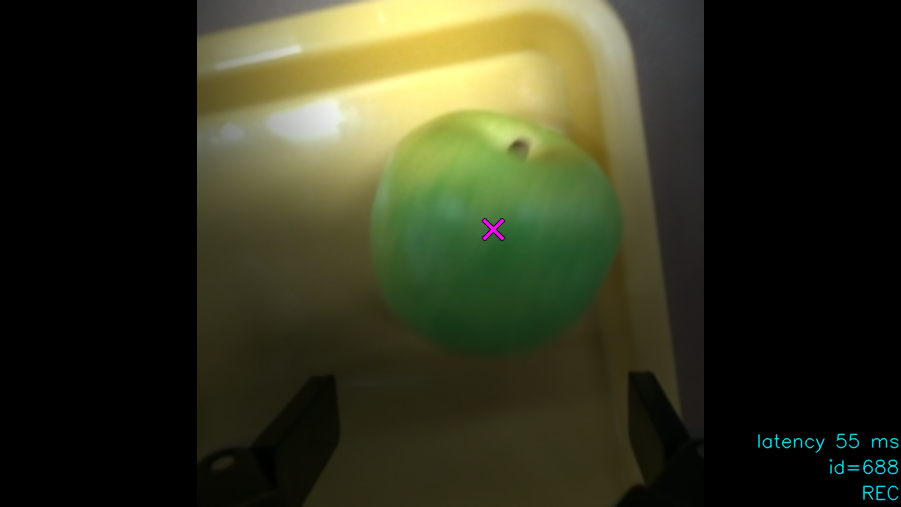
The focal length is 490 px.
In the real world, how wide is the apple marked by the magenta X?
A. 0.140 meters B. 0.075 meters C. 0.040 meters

B

